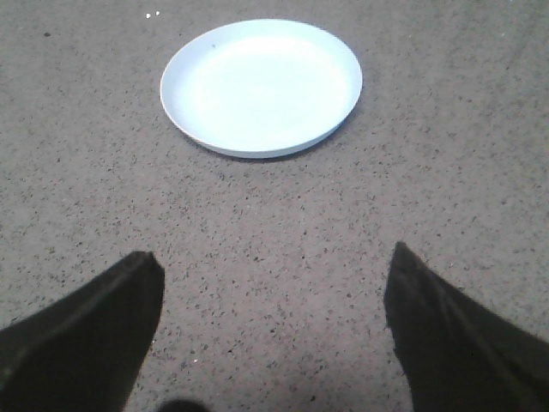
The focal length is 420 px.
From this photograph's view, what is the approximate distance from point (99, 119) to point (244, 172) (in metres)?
0.152

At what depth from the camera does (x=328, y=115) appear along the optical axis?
1.225 feet

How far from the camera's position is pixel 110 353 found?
0.086m

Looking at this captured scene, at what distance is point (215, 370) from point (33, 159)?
24.4 centimetres

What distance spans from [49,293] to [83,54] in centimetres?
27.4

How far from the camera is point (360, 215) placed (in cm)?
31.3

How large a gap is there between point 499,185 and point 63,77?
415mm

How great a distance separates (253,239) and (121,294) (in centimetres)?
21.5

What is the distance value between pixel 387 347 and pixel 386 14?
0.363 metres

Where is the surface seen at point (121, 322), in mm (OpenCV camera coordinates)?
(-33, 29, 91)

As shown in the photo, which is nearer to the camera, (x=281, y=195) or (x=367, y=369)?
(x=367, y=369)

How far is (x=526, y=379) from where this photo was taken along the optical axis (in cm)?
6.4

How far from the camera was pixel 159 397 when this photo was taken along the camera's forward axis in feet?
0.807

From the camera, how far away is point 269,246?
0.301 meters

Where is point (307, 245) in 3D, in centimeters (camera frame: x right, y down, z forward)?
(2.3, 4.2, 30.0)

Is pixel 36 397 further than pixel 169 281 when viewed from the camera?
No

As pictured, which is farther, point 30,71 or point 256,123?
point 30,71

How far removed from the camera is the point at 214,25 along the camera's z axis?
1.557 feet

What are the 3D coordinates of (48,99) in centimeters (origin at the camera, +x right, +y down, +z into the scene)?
(-21.9, -8.4, 41.0)

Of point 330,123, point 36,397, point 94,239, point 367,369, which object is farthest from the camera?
point 330,123

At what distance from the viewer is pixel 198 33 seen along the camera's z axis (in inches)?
18.37

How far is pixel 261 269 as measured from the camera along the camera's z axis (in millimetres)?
290

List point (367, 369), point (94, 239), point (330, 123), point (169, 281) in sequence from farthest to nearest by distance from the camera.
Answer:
point (330, 123) > point (94, 239) > point (169, 281) > point (367, 369)
